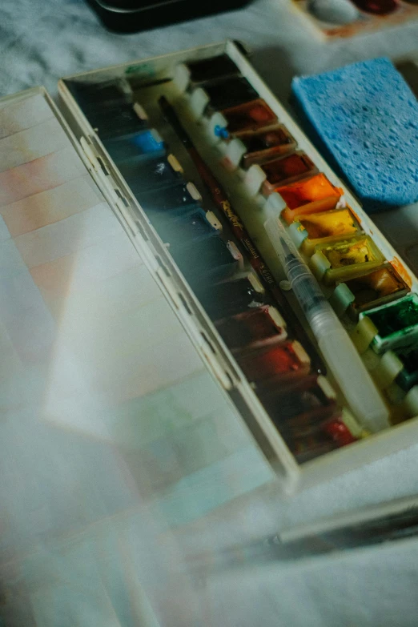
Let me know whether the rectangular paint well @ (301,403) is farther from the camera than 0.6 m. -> Nope.
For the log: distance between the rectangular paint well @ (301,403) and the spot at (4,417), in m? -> 0.120 m.
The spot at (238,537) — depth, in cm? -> 34.3 cm.
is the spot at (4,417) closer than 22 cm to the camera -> Nope.
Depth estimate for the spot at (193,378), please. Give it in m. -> 0.350 m.
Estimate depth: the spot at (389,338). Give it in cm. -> 35.5 cm.
